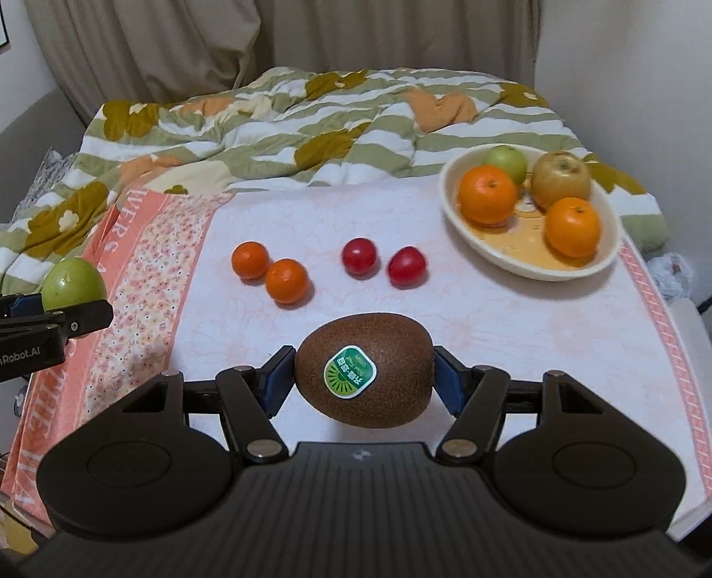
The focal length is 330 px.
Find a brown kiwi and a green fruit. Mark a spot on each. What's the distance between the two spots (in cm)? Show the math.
Brown kiwi: pixel (364, 370), depth ≈ 11.1 cm
Green fruit: pixel (505, 157), depth ≈ 30.5 cm
Offset across the image ≈ 21.3 cm
Depth offset = 30.5 - 11.1 = 19.4 cm
Total distance = sqrt(offset across the image^2 + depth offset^2) = sqrt(21.3^2 + 19.4^2) = 28.8 cm
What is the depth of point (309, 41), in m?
1.109
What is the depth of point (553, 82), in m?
0.956
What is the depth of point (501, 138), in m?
0.745
